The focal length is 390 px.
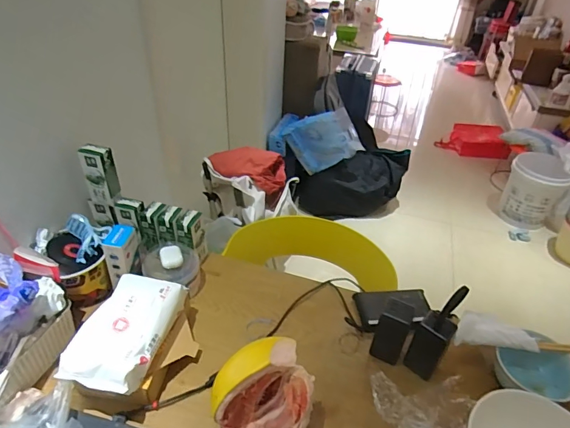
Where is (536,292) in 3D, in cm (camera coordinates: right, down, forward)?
(123.5, 38.3, 192.0)

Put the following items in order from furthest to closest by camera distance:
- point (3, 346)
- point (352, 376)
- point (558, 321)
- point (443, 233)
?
point (443, 233) > point (558, 321) > point (352, 376) > point (3, 346)

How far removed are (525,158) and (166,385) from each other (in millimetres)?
2180

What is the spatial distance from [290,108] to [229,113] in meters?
0.421

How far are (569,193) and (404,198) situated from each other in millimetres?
869

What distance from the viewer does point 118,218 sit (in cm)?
89.8

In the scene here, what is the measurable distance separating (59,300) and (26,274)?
7.1 centimetres

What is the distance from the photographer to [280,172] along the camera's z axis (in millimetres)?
1504

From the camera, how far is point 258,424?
633 millimetres

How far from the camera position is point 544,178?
2.102 m

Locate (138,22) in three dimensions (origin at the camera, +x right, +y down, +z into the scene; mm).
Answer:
(-354, -461, 941)

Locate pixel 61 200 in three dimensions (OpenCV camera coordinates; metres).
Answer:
(-0.493, -0.030, 0.859)

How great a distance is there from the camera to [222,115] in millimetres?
2002

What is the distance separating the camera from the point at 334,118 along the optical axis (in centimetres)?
201.0

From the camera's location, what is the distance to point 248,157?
152.1cm

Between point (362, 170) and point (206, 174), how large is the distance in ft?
3.294

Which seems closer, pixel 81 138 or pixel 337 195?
pixel 81 138

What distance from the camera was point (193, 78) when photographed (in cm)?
187.0

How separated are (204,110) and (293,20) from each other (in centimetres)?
66.4

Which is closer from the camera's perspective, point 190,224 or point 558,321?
point 190,224

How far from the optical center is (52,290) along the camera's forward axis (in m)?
0.673

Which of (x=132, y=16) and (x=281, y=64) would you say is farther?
(x=281, y=64)

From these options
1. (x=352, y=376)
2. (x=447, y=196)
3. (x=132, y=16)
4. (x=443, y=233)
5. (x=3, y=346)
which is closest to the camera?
(x=3, y=346)
